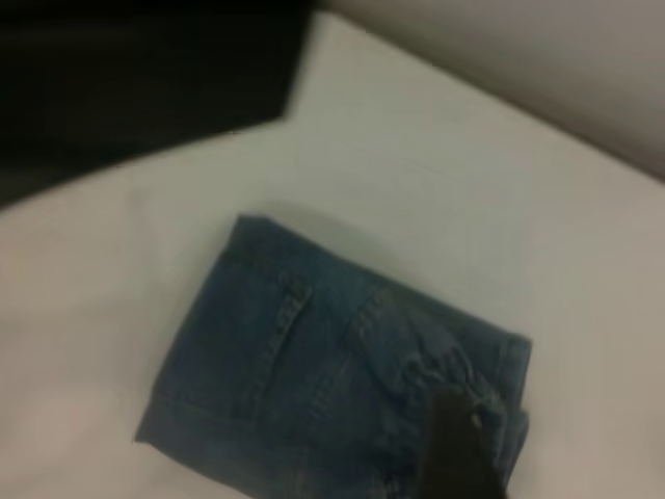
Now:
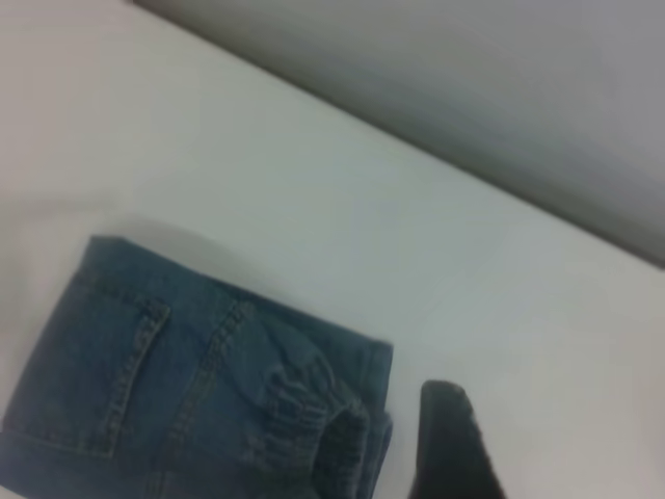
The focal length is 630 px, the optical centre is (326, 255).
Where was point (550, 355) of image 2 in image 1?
out of view
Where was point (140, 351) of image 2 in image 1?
[282, 329]
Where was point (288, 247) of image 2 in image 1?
[425, 234]
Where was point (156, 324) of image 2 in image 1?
[298, 304]
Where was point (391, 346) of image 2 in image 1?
[529, 342]
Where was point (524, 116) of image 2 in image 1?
out of view
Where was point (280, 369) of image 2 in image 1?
[417, 357]
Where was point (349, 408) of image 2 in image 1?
[486, 402]
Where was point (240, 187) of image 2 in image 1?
[379, 172]
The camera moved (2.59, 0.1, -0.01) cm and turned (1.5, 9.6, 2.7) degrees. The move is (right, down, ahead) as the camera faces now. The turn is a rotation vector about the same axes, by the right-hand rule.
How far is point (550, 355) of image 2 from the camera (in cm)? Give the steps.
Match in image 1: out of view, so can't triangulate
Depth ≈ 56.6 cm
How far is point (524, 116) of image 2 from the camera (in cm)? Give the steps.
Match in image 1: out of view, so can't triangulate
Depth ≈ 58.0 cm
